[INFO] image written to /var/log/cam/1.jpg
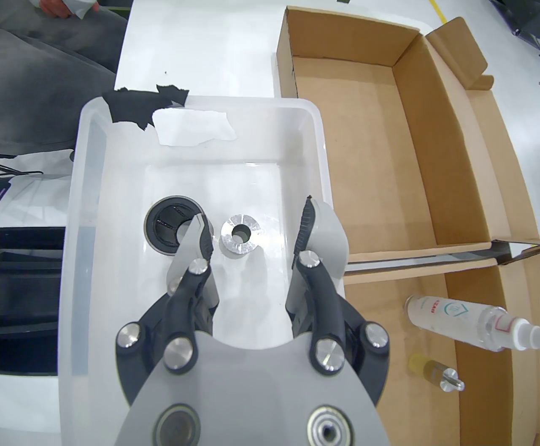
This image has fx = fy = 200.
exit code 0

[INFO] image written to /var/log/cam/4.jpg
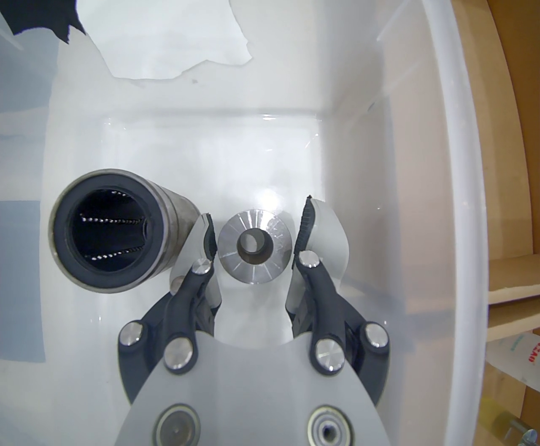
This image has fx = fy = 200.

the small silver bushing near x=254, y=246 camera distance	10.7cm.
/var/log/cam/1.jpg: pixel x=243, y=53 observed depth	29.9cm.
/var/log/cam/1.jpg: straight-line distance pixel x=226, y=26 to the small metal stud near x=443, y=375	54.4cm.
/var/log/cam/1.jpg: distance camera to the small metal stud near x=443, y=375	18.7cm.
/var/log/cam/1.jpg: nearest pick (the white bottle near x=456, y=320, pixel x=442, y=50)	The white bottle near x=456, y=320.
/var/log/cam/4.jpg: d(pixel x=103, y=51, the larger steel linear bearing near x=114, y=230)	9.2cm.
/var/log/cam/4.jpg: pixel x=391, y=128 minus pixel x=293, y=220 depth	-6.4cm.
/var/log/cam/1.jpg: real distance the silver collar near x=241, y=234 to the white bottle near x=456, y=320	22.9cm.
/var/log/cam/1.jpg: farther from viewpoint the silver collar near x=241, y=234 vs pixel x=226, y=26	Pixel x=226, y=26.
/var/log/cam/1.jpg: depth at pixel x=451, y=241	24.7cm.
